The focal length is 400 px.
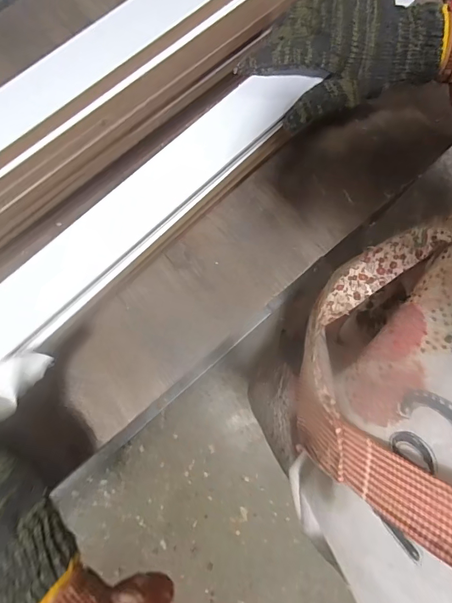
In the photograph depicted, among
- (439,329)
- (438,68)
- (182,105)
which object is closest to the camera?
(439,329)

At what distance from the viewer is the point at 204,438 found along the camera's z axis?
1234 mm

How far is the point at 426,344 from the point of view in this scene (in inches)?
8.30

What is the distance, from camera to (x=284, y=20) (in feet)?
0.935

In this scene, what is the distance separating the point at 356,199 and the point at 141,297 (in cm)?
23.2

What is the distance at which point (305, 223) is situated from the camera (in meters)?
0.387

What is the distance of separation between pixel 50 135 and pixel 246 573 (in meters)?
1.204

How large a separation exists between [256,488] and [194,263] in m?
0.972

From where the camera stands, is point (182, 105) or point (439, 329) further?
point (182, 105)

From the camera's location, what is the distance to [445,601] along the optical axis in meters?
0.166

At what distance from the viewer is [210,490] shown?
1222 mm

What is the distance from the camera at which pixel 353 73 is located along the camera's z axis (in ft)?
0.902

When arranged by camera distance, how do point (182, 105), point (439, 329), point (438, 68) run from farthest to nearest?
1. point (182, 105)
2. point (438, 68)
3. point (439, 329)

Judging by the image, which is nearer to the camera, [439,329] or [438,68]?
[439,329]

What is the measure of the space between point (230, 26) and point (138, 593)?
1.338 feet

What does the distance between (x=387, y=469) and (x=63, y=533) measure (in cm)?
21.6

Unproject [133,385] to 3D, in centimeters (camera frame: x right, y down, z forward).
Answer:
(-8.2, 6.2, 39.1)

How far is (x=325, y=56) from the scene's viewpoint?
26.7cm

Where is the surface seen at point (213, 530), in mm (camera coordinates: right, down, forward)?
(-23, 556, 1211)

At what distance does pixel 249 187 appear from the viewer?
15.53 inches

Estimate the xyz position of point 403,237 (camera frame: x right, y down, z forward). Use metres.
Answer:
(0.115, -0.047, 0.247)

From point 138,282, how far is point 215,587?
1056mm
